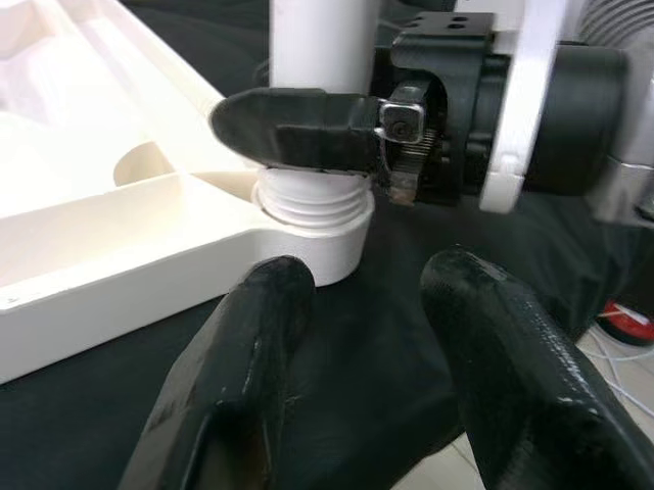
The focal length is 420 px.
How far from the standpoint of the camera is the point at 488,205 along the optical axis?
0.124 metres

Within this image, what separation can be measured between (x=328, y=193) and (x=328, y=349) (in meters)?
0.063

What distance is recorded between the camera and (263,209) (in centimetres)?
16.7

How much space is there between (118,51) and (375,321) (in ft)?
0.938

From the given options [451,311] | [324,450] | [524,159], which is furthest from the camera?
[324,450]

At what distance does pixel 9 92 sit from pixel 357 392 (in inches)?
11.22

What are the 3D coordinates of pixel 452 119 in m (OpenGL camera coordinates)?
(0.033, 0.035, -0.115)

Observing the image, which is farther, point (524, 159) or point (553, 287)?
point (553, 287)

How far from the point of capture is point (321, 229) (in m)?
0.162

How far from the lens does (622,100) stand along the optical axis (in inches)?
4.15

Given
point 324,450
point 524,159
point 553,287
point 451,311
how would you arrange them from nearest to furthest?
point 451,311 < point 524,159 < point 324,450 < point 553,287

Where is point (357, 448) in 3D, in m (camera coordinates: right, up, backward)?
(0.009, -0.069, -0.142)

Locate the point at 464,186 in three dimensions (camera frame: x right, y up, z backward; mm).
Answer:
(40, 18, -126)

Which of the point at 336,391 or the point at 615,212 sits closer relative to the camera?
the point at 615,212

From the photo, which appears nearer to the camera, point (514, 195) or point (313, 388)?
point (514, 195)

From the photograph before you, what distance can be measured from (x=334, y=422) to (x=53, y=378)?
102mm

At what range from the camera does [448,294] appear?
85mm

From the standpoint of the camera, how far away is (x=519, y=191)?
0.128 meters

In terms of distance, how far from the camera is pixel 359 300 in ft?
0.608

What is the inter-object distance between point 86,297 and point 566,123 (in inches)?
6.24

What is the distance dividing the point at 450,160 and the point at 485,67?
0.026 m

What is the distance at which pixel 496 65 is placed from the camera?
0.111m

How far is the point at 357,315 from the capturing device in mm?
179
